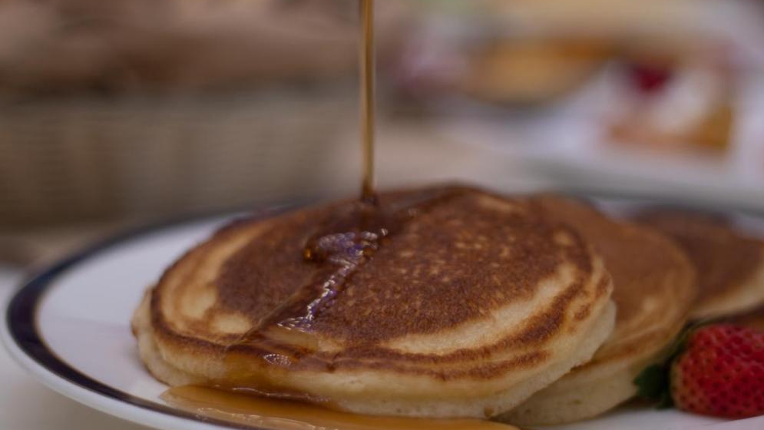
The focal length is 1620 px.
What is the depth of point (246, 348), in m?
0.338
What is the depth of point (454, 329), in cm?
34.5
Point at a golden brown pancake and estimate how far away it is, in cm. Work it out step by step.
Location: (385, 305)
Edge pixels: (137, 317), (608, 293)
Span in pixels = sqrt((608 - 137)**2 + (317 - 293)**2) = 472 px
Physical span ~ 10.3 cm
Distance = focal length * physical span / span in pixels = 1620 * 10.3 / 472 = 35.4 cm
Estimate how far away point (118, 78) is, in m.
0.530
